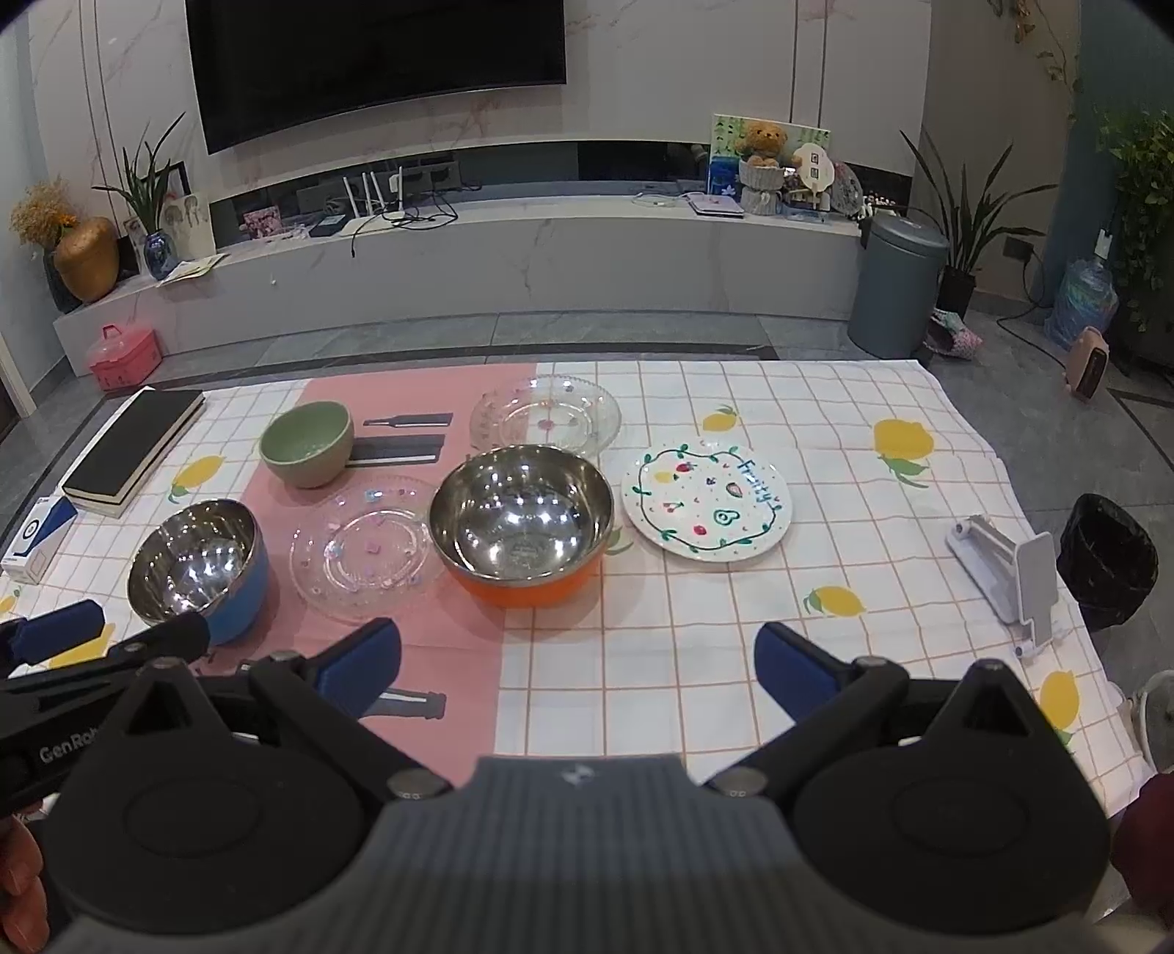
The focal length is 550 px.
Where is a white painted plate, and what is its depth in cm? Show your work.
Location: (709, 503)
Endpoints: (623, 493), (792, 510)
Span in the image = sqrt((792 - 623)^2 + (510 - 493)^2) = 170 px
Physical span ≈ 14.8 cm
Depth = focal length * physical span / span in the image = 550 * 14.8 / 170 = 47.9 cm
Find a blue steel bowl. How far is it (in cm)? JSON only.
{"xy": [199, 569], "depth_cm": 37.5}
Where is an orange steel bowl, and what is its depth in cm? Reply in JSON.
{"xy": [523, 525], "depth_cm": 40.8}
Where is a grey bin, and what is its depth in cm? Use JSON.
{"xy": [899, 283], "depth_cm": 125.6}
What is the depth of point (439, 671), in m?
0.364
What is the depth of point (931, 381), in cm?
62.4
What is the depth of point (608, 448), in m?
0.525
